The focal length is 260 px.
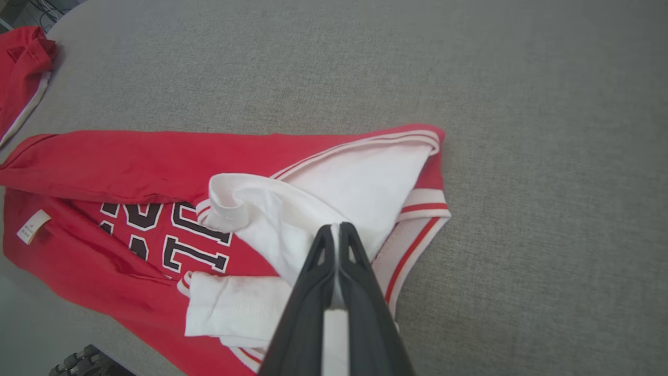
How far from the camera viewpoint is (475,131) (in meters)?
0.159

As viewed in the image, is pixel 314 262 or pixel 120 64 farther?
pixel 120 64

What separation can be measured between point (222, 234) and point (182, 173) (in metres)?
0.051

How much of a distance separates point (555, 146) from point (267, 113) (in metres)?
0.192

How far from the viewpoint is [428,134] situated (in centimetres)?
13.6

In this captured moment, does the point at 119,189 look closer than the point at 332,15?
Yes

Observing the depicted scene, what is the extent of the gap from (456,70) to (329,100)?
9.1cm

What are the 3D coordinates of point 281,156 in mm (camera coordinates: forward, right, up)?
(162, -33, 19)

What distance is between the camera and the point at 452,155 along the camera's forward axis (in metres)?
0.158

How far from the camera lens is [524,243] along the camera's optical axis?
0.135 meters

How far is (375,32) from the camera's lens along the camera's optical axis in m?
0.204

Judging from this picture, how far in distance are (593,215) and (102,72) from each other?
0.479 m

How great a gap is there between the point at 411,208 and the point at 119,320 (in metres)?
0.231

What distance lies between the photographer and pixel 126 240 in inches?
8.16

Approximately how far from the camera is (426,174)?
0.153 m

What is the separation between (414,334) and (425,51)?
18.7 centimetres

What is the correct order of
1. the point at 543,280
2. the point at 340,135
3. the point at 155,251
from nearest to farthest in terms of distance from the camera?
1. the point at 543,280
2. the point at 340,135
3. the point at 155,251

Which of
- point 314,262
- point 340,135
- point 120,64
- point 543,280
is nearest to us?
point 314,262

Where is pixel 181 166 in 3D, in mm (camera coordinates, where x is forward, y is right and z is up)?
(181, -107, 14)

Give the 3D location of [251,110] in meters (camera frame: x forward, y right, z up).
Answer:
(0.205, -0.065, 0.061)

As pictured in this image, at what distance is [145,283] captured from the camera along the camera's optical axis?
184 millimetres

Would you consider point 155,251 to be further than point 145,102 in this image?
No

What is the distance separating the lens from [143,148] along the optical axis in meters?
0.197
